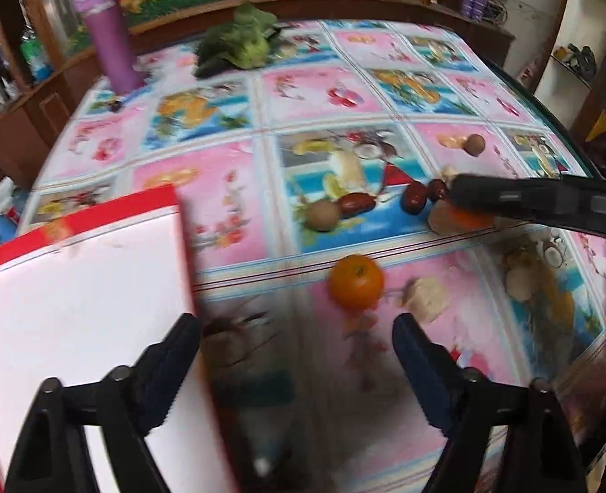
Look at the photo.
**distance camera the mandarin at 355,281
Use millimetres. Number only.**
149

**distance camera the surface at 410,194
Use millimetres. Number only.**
196

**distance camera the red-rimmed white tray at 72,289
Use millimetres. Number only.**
159

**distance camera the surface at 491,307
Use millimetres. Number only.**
162

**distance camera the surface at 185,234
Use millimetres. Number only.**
194

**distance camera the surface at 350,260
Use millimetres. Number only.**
157

